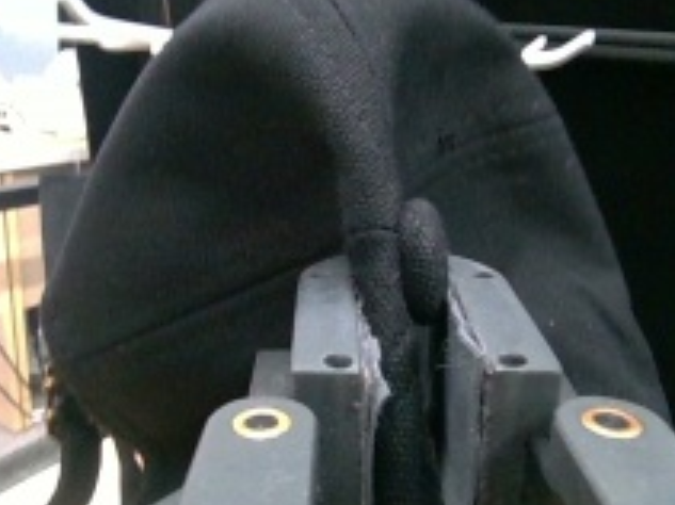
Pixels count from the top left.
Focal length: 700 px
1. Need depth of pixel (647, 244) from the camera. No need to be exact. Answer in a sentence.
From the lens, pixel (647, 244) is about 117 cm away.
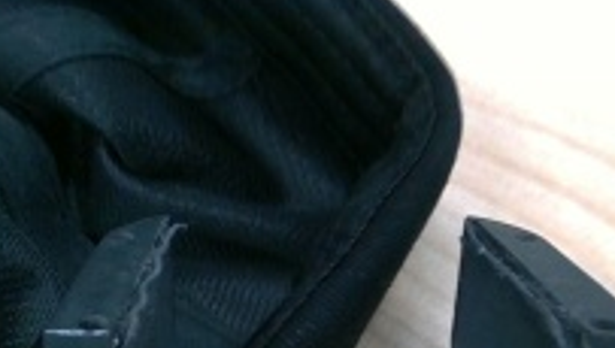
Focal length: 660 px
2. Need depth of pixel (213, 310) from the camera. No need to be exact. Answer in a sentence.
From the lens, pixel (213, 310) is about 11 cm away.
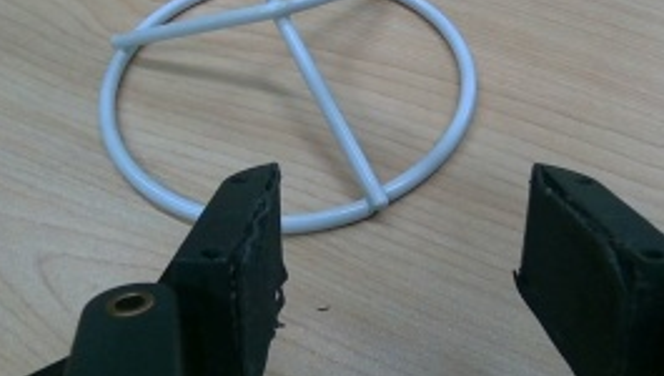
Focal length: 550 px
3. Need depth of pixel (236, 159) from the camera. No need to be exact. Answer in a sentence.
From the lens, pixel (236, 159) is about 18 cm away.
